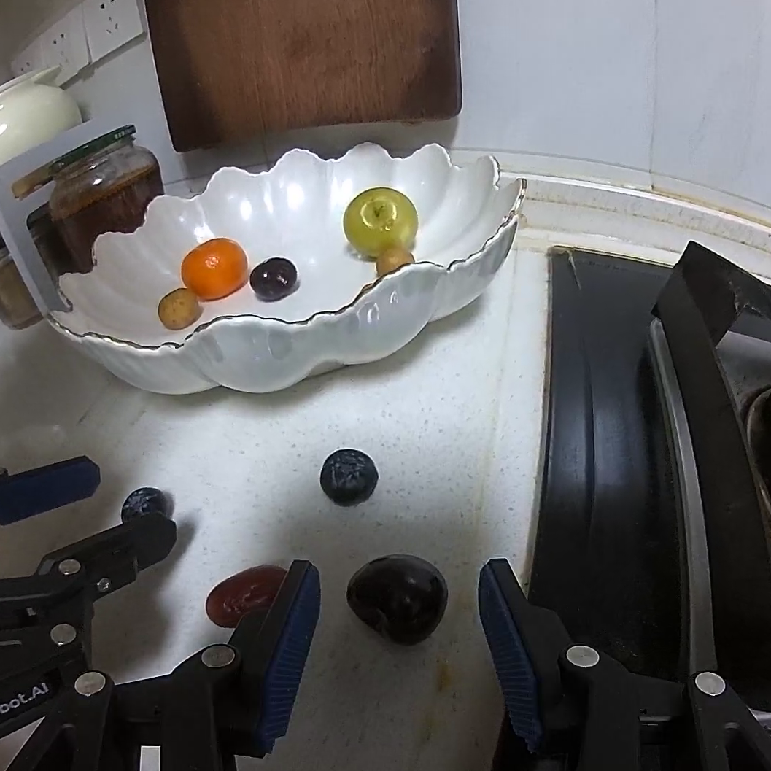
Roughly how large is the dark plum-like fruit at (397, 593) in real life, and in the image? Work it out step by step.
Real size ~ 2.9 cm
Endpoints: (359, 568), (440, 622)
Size in the image = sqrt((440 - 359)**2 + (622 - 568)**2) = 97 px
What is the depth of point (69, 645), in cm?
7.5
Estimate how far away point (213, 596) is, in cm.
13.5
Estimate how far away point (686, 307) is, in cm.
16.3
